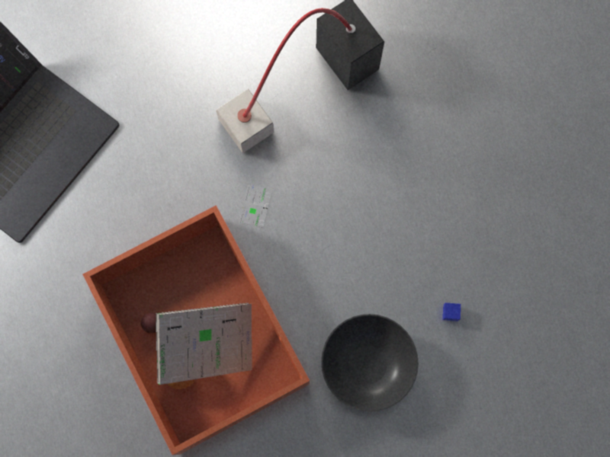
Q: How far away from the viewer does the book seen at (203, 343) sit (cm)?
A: 199
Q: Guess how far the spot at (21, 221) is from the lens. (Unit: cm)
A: 212
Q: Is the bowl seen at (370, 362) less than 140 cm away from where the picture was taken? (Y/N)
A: N
